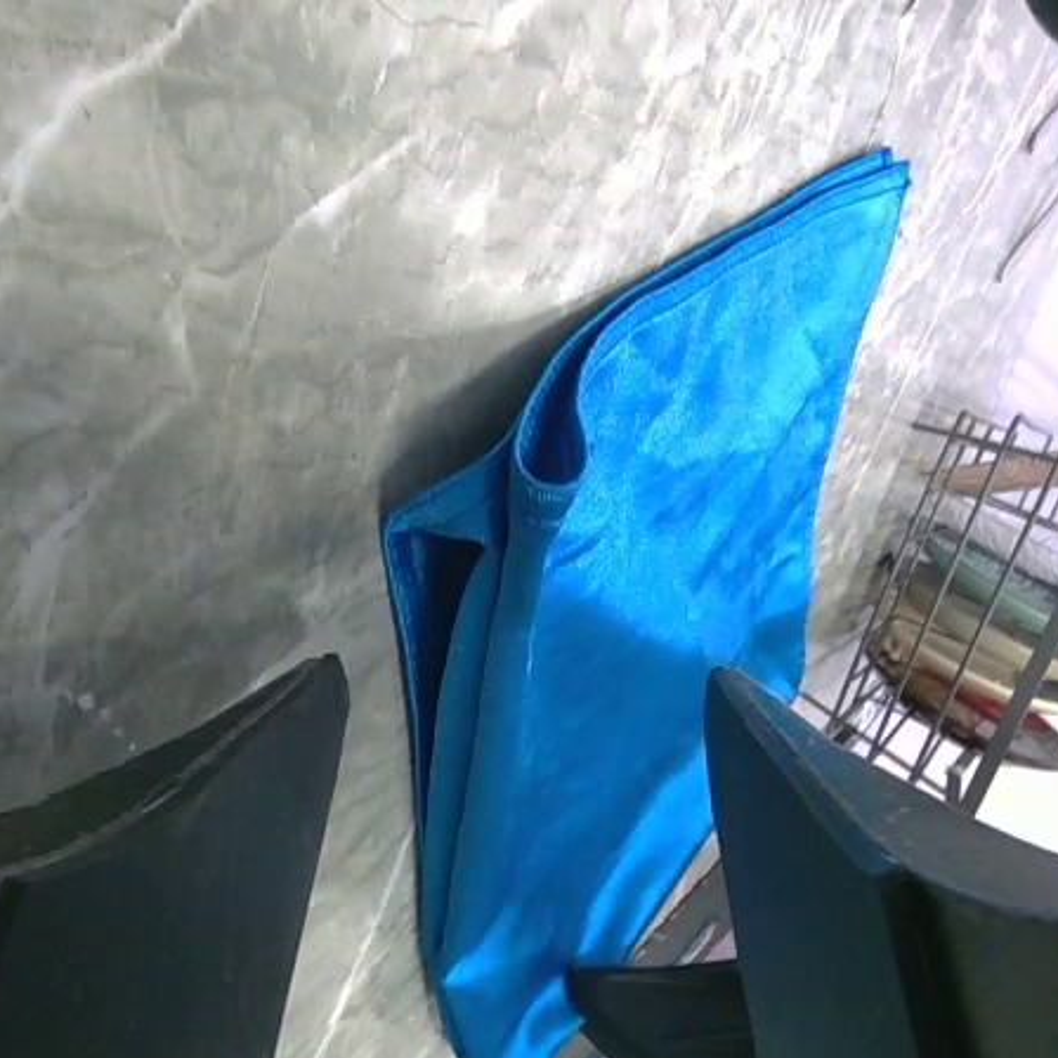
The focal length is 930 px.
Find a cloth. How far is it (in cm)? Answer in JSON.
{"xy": [619, 553], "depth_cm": 24.9}
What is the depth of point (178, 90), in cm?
10.4
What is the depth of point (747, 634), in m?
0.369
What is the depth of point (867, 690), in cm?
63.7
